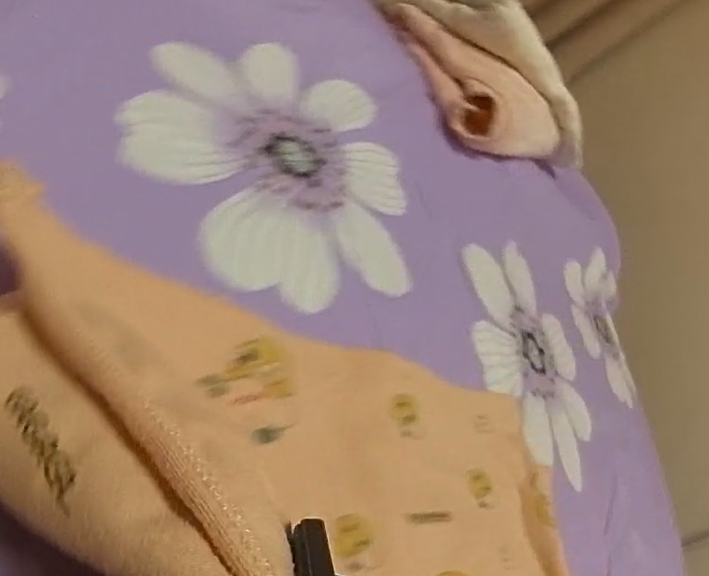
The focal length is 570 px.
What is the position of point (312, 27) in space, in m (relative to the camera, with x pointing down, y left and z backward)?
(-0.222, 0.028, -0.445)

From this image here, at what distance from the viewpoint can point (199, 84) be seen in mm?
342

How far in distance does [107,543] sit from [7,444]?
0.040m

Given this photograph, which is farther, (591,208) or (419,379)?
(591,208)

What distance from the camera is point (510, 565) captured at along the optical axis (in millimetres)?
262

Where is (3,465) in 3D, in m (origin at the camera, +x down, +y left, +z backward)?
(0.039, 0.080, -0.108)

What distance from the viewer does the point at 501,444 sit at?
1.020 feet

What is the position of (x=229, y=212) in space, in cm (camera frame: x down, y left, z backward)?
(-4.1, 6.6, -29.9)

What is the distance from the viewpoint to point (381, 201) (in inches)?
16.94

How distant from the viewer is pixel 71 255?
0.512 feet

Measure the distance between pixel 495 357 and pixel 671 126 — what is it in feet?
3.628

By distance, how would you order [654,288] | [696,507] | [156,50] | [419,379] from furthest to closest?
[654,288]
[696,507]
[156,50]
[419,379]

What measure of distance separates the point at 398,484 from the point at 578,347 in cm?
48.4

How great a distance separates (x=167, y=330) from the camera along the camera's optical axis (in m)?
0.177

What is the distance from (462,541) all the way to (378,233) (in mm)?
227

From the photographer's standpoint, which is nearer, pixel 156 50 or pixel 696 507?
pixel 156 50

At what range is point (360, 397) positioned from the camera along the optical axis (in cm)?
24.2

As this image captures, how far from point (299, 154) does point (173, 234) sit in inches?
5.75

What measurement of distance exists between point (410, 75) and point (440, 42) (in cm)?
5.3

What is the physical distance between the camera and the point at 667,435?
1017 millimetres

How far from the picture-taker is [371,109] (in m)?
0.466

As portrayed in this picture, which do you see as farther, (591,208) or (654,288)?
(654,288)

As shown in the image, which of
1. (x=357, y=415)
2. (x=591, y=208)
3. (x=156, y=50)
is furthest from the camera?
(x=591, y=208)
